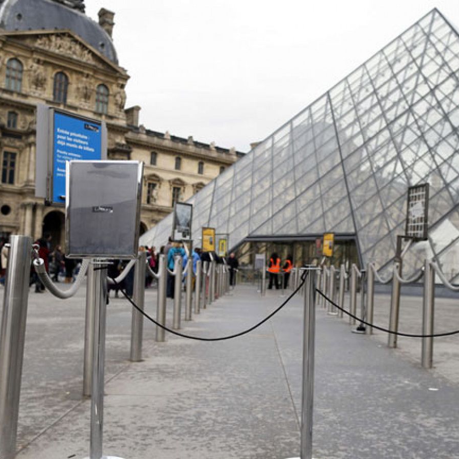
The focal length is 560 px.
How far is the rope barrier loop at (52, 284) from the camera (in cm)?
290.0
